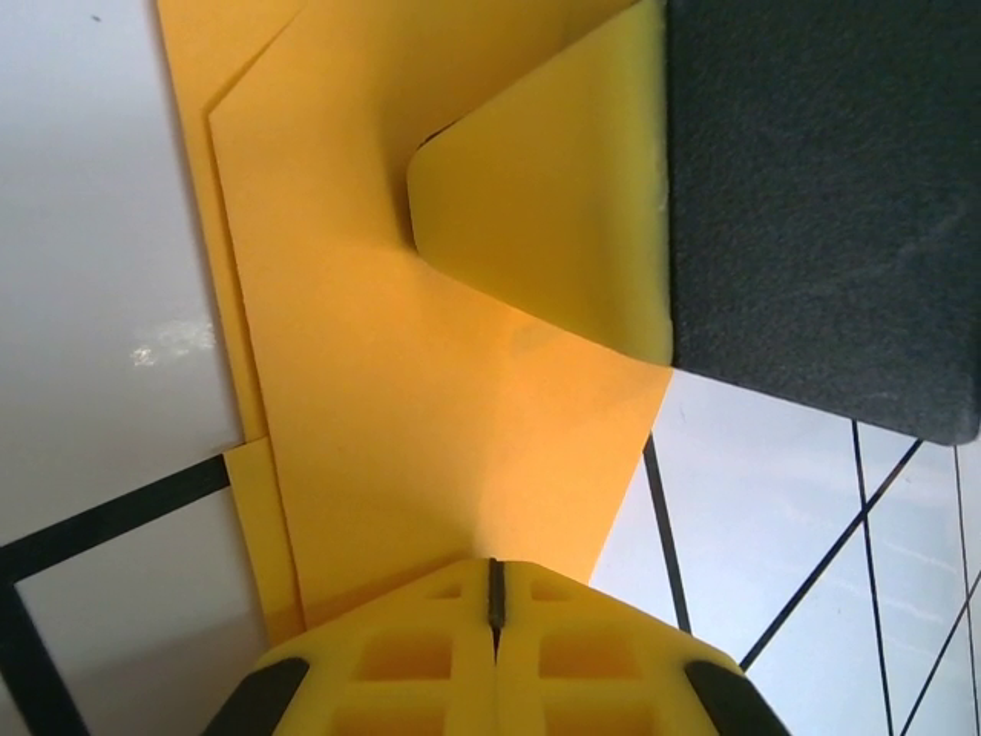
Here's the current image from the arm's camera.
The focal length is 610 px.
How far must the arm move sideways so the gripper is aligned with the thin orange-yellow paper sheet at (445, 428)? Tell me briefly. Looks like 0.008 metres to the left.
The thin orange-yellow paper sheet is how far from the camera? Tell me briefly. About 0.091 metres from the camera.
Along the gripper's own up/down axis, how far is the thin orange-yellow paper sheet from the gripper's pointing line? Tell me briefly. Looks like 0.024 metres up.
